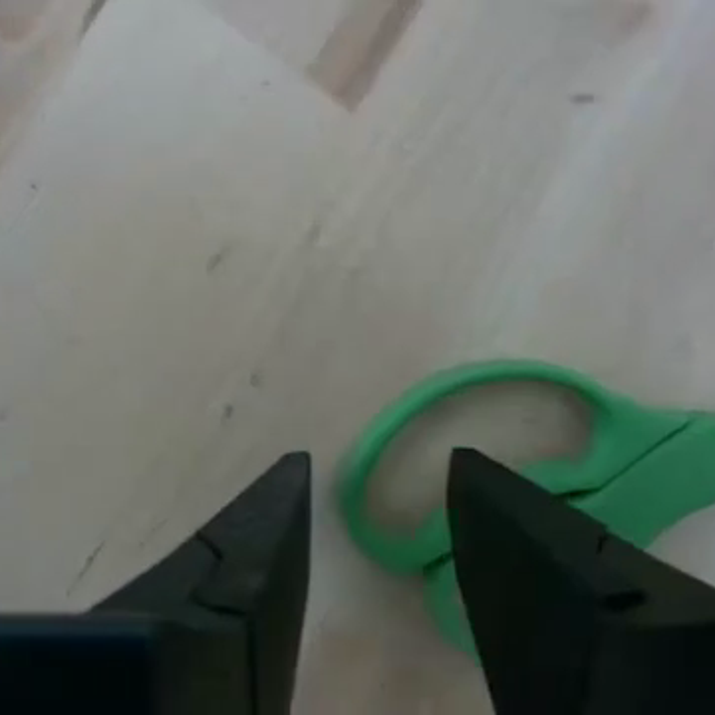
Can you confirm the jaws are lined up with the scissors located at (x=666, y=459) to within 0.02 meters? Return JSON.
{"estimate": false}
